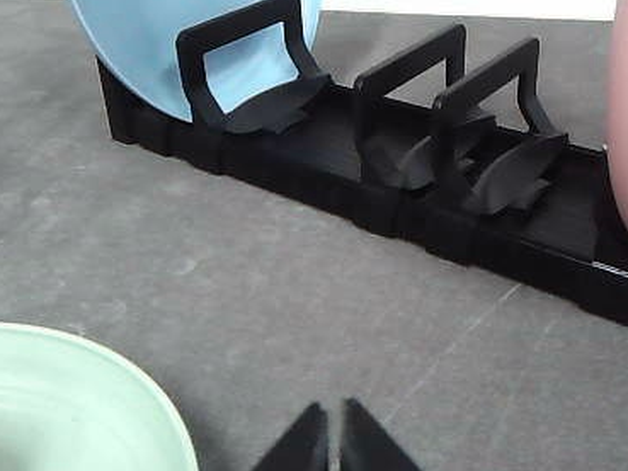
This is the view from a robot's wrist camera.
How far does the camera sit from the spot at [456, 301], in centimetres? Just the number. 34.4
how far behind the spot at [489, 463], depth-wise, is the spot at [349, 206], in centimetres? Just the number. 13.1
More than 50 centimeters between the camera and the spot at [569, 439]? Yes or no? No.
